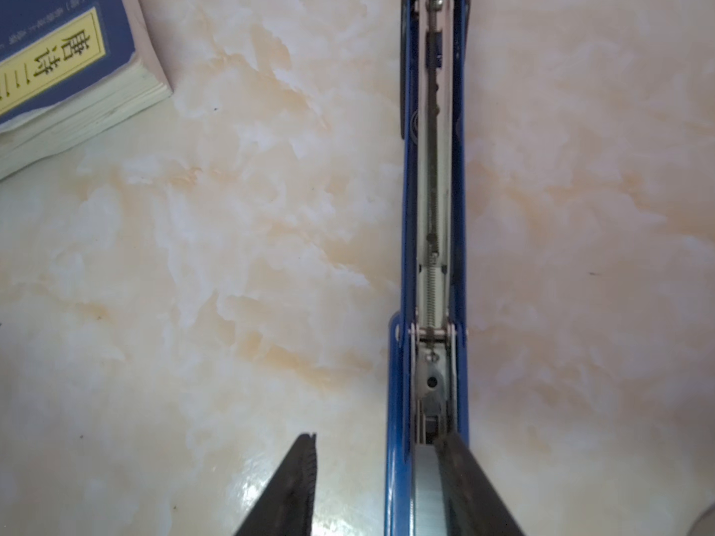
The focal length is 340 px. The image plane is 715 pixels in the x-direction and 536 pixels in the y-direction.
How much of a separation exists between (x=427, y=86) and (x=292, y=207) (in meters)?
0.077

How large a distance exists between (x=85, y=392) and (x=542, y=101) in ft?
0.809

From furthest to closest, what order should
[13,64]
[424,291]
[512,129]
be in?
[13,64]
[512,129]
[424,291]

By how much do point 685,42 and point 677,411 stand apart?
0.151 meters

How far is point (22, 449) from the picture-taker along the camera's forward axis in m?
0.168

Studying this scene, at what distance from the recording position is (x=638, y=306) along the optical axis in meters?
0.134

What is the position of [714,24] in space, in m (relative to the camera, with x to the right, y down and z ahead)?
(0.159, -0.102, 0.138)

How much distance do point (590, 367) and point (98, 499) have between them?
22.4 cm

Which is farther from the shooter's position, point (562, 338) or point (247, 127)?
point (247, 127)

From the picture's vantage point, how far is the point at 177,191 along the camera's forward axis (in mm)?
168

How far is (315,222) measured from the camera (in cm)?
15.7

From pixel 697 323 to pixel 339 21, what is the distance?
0.203 m

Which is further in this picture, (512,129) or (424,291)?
(512,129)

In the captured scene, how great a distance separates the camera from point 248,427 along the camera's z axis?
0.503ft

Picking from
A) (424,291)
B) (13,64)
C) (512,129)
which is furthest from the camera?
(13,64)

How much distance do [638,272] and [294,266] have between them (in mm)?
149

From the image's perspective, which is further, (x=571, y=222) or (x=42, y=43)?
(x=42, y=43)

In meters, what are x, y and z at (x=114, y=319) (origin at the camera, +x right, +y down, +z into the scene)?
(-0.115, 0.023, 0.167)

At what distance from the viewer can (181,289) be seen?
0.535ft

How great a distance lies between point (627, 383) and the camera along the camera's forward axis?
133mm

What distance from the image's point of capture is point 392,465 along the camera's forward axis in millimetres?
138

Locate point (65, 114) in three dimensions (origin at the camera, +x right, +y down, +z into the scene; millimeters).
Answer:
(-133, -66, 159)

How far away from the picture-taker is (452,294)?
12.5 centimetres
